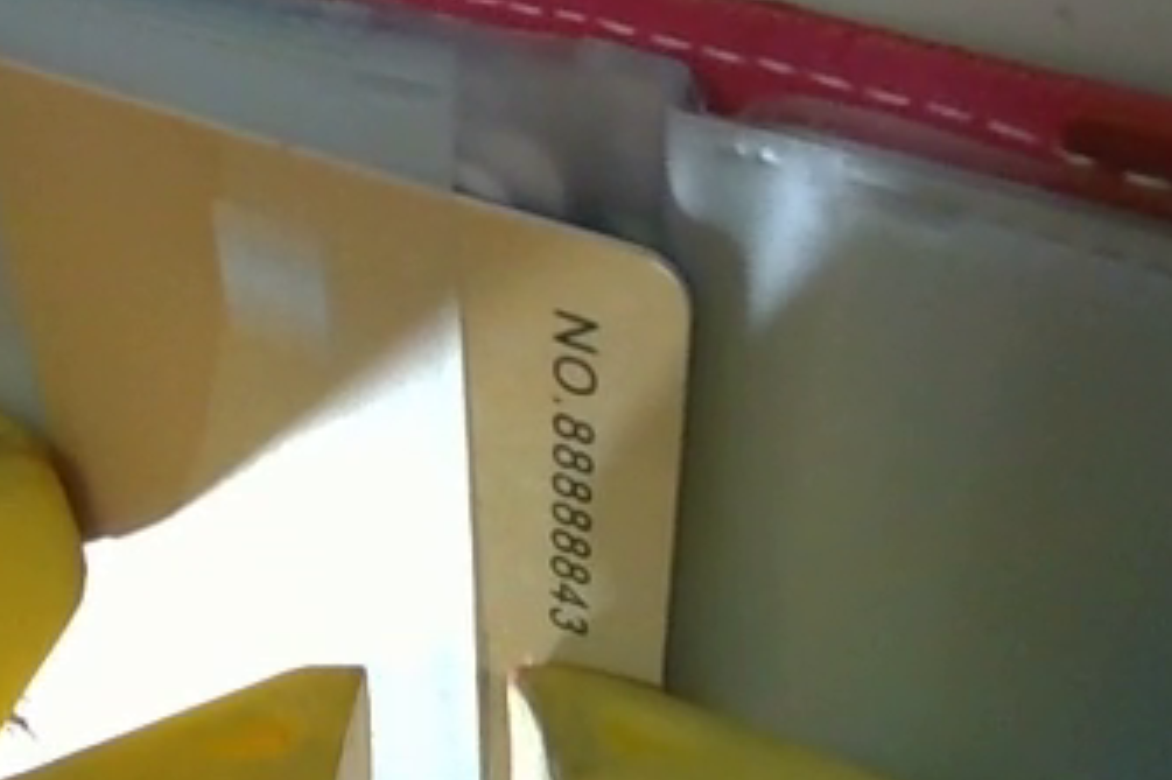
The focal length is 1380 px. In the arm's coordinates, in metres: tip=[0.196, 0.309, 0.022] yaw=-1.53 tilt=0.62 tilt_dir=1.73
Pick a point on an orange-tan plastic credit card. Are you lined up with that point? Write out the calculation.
Orange-tan plastic credit card: pixel (267, 344)
Where the gripper would land if it went straight down: (483, 695)
Offset right in the image ≈ -0.017 m
Offset up in the image ≈ 0.024 m
Image right, in the arm's axes = (cos(yaw), sin(yaw)) = (cos(-1.53), sin(-1.53)) = (0.041, -0.999)
Image up, in the arm's axes = (-sin(yaw), cos(yaw)) = (0.999, 0.041)
Move = offset right * image right + offset up * image up = -0.017 * (0.041, -0.999) + 0.024 * (0.999, 0.041) = (0.023, 0.018) m
New position = tip + move = (0.196, 0.309) + (0.023, 0.018) = (0.219, 0.327) m
Distance to move = sqrt(0.023^2 + 0.018^2) = 0.029 m
Lined up (within 0.02 m)? 0.029 >= 0.02, so no
